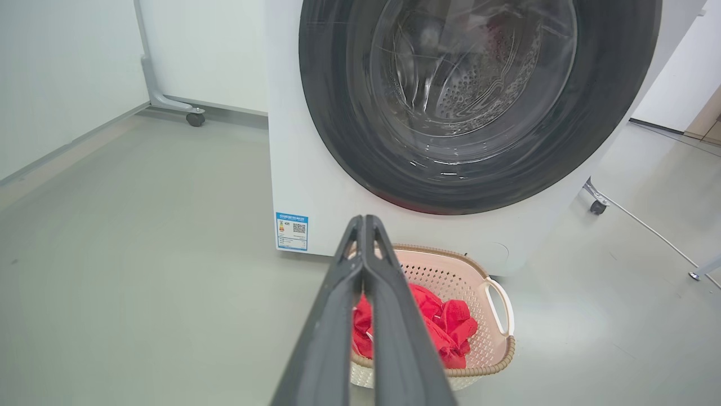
> Need depth of the basket @ 450,276 from the camera.
57 cm
> For point 105,367 and point 196,62, which is farther from the camera?
point 196,62
> From the camera, how far is point 236,356?
49 cm
> Give the depth of point 605,128 relative to the camera.
42 cm
> Along the viewing direction, how far away is point 629,341?
68 cm
> How far apart, point to point, are point 105,367 and the basket @ 450,276?
64 cm
> What's the distance from my viewpoint to point 428,151?
49 cm
